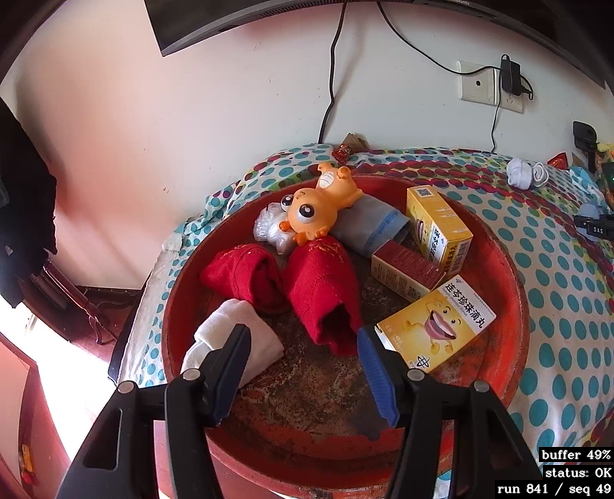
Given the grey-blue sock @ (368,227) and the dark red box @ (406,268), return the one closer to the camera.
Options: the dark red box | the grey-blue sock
the dark red box
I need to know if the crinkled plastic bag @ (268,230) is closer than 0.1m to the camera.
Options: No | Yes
No
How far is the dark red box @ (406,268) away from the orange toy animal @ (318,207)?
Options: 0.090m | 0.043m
0.090m
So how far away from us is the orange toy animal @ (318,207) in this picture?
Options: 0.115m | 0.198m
0.198m
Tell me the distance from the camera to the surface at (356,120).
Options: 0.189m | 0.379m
0.379m
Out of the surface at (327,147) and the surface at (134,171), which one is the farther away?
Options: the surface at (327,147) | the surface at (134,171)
the surface at (134,171)
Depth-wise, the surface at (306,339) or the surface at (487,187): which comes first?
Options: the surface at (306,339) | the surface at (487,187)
the surface at (306,339)
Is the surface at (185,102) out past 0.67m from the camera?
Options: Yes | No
No
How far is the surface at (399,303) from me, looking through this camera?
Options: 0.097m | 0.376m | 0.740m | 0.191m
0.191m
